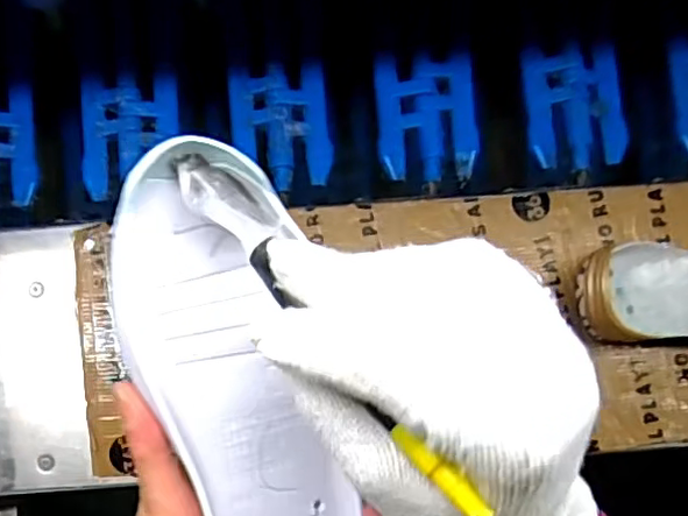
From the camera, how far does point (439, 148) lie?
71.1cm

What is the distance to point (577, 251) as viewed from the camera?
67.2 centimetres

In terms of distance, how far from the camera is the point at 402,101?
717mm

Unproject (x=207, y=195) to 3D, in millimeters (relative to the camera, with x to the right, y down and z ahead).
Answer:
(-51, -22, 258)

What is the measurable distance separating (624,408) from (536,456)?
0.499 meters

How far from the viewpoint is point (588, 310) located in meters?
0.607

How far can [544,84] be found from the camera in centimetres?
74.2

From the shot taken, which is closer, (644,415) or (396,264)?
(396,264)

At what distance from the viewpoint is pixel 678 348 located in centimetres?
66.7

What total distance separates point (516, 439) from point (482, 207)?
0.481 metres

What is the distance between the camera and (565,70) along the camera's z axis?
753 millimetres

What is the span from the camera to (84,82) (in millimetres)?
678

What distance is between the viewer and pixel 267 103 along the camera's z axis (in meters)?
0.696

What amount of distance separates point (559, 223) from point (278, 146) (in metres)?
0.265

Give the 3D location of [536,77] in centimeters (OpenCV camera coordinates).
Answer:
(17.7, -16.5, 74.7)

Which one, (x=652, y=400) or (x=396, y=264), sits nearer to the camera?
(x=396, y=264)

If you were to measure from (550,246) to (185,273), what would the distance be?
45.7 cm

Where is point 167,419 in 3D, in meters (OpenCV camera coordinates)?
(-0.073, 0.066, 0.274)

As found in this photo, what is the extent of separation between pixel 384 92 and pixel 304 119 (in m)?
0.081

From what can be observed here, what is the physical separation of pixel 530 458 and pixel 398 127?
0.541 metres
